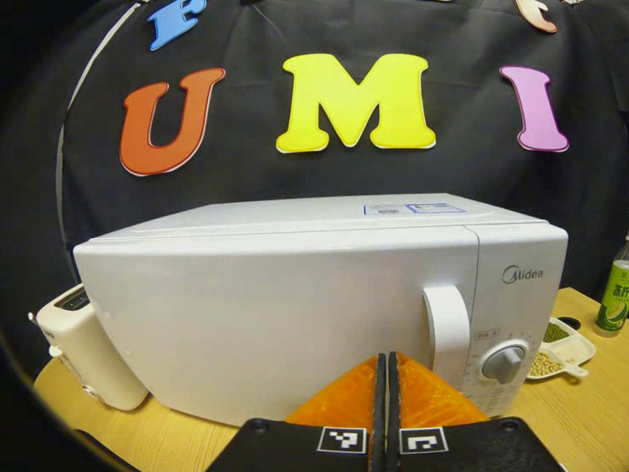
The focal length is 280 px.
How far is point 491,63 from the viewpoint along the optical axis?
443 millimetres

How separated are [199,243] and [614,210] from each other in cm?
90.8

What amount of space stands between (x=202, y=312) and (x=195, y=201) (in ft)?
1.527

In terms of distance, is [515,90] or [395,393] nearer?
[395,393]

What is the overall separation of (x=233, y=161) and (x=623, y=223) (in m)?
1.052

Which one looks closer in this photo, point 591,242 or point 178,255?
point 178,255

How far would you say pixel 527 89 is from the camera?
42.8 centimetres

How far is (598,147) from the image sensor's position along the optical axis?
390mm

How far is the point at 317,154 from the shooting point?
0.549 metres

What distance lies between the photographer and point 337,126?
535mm

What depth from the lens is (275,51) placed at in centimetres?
50.8

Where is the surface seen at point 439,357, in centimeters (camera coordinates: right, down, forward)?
(6.1, 7.3, 11.8)

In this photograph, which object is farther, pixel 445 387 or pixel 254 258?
pixel 254 258

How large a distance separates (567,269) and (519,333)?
2.024ft

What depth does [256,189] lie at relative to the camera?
0.561 meters

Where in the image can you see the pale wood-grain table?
(616, 405)

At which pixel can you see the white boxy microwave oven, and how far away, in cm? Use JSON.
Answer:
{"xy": [293, 303], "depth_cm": 14.8}

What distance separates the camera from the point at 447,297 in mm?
126

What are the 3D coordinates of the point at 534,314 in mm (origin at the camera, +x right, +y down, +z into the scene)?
(142, 62, 131)
